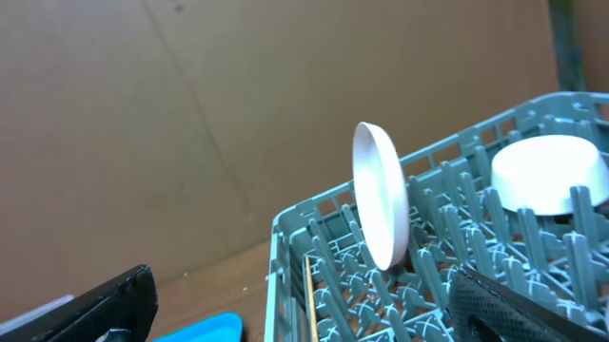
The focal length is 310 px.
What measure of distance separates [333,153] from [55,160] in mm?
558

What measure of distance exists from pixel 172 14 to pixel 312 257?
0.481m

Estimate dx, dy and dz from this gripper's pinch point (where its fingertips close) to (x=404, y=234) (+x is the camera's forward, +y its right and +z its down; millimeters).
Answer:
(215, 104, 30)

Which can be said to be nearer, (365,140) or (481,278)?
(481,278)

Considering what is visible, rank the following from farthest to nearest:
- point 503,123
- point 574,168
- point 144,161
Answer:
1. point 144,161
2. point 503,123
3. point 574,168

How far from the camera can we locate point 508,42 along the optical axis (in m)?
0.561

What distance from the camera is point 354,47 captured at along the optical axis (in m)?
0.559

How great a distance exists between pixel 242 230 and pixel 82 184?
0.342 metres

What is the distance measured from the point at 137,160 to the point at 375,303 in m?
0.518

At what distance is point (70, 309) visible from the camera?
0.215ft

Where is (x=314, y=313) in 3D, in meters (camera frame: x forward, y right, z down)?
(0.385, 0.016, 0.180)

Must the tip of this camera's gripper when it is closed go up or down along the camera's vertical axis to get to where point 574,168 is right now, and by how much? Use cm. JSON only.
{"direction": "up", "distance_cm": 3.6}

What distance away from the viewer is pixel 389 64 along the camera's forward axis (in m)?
0.569

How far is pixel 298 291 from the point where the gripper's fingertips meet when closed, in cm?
34.4

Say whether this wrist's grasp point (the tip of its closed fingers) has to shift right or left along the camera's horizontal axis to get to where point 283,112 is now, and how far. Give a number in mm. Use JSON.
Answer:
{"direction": "left", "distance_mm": 36}

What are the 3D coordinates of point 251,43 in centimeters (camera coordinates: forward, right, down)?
(55.3, -9.0, -22.7)

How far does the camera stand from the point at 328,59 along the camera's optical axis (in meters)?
0.565

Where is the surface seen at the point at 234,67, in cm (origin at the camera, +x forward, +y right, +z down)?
(56.6, -12.3, -18.7)

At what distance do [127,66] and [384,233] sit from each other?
1.733ft

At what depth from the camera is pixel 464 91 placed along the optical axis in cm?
58.5

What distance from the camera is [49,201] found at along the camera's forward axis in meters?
0.644

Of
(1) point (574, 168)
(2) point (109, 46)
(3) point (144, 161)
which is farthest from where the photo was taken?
(3) point (144, 161)

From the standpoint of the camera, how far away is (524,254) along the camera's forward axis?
1.137 feet

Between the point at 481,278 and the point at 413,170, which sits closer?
the point at 481,278

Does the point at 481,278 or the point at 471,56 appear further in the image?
the point at 471,56

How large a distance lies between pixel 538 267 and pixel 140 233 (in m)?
0.696

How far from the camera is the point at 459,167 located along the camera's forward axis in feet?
1.622
